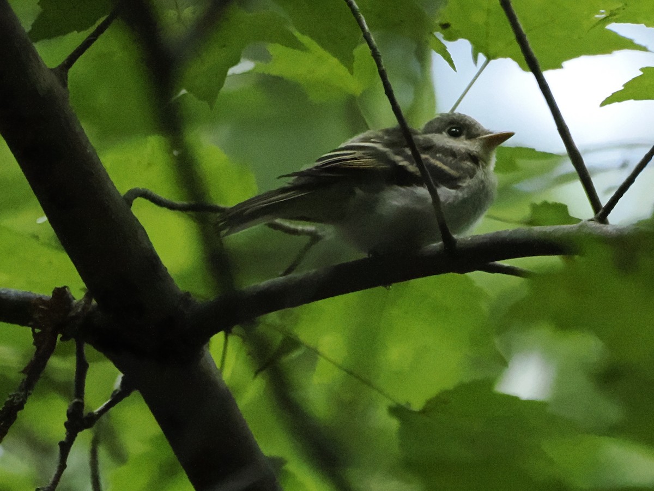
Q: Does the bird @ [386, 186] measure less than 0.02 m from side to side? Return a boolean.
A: False
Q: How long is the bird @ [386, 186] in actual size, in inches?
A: 4.7 in
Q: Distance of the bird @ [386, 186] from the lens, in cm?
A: 40.3 cm
